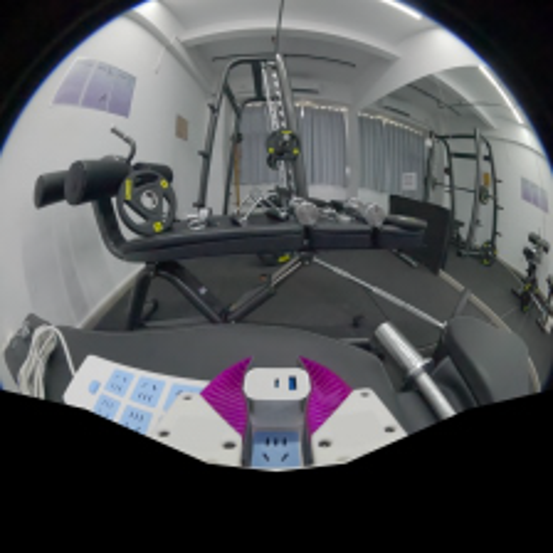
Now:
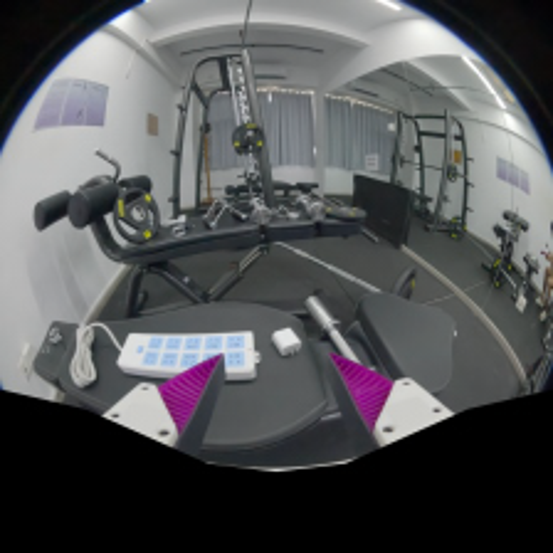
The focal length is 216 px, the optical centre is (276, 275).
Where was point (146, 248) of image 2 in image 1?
[155, 241]
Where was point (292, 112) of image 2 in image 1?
[325, 128]
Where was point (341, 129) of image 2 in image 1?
[374, 149]
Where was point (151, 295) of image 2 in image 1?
[162, 304]
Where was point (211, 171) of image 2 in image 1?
[240, 185]
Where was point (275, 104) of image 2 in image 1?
[307, 120]
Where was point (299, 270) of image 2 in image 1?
[335, 292]
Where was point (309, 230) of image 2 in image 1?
[364, 238]
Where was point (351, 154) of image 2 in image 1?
[384, 175]
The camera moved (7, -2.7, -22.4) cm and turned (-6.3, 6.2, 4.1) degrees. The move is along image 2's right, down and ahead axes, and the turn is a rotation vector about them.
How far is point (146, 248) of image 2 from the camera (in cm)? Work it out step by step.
Same point in image 1: (155, 241)
Lens distortion: too large to triangulate
Depth ≈ 76.2 cm
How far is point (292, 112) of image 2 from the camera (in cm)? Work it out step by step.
Same point in image 1: (325, 128)
Lens distortion: too large to triangulate
Depth ≈ 353.7 cm
